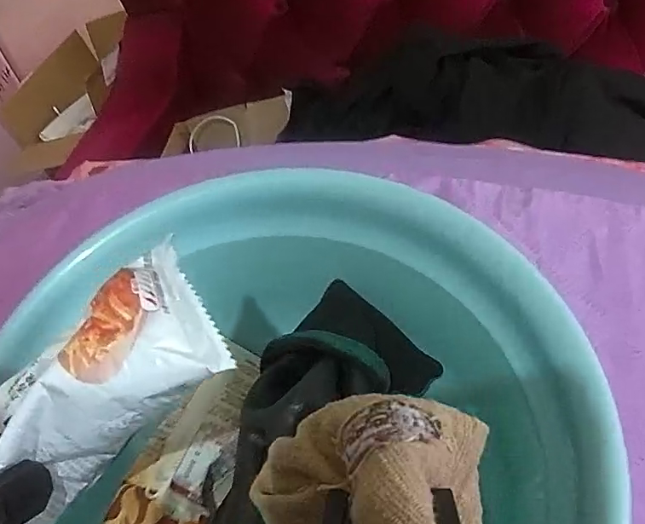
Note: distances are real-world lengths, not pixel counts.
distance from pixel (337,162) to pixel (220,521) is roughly 10 inches
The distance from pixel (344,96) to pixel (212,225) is 23 inches.
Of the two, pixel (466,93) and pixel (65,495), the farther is pixel (466,93).
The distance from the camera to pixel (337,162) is 14 inches.
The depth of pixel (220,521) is 7 inches.
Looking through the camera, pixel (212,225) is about 9 inches away.
